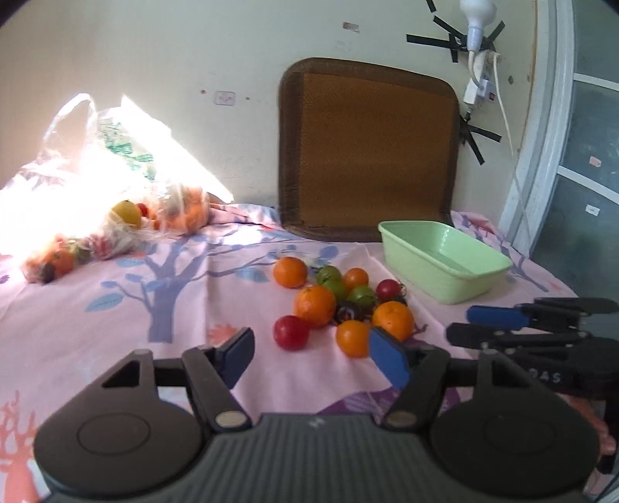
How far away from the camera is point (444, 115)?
0.487m

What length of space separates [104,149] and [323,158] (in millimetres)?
363

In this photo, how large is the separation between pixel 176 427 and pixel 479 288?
368 mm

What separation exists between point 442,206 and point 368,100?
28.7cm

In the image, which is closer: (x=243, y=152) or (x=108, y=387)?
(x=108, y=387)

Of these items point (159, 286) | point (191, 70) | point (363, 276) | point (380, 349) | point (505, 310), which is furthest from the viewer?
point (191, 70)

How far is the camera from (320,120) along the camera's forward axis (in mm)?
447

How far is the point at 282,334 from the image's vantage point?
223 mm

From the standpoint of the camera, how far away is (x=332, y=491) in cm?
3.9

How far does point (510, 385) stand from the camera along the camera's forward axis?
2.76 inches

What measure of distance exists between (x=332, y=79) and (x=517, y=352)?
1.534 ft

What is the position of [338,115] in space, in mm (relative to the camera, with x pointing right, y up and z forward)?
(39, 259, 449)

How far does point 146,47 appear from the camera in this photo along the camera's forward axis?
0.304 metres

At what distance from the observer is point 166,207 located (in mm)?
369

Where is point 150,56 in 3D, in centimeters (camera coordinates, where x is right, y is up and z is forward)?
(-26.9, 34.0, 31.5)

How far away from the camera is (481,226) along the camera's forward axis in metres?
0.635

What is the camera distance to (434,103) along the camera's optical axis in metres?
0.470

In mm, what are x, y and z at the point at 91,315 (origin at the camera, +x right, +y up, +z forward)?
(-215, -48, 211)

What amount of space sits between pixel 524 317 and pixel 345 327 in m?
0.149

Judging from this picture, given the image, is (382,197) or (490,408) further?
(382,197)

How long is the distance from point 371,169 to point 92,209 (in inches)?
18.67

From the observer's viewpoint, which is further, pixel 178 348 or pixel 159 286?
pixel 159 286

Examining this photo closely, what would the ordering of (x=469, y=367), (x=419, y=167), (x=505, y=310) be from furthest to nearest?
(x=419, y=167) → (x=505, y=310) → (x=469, y=367)
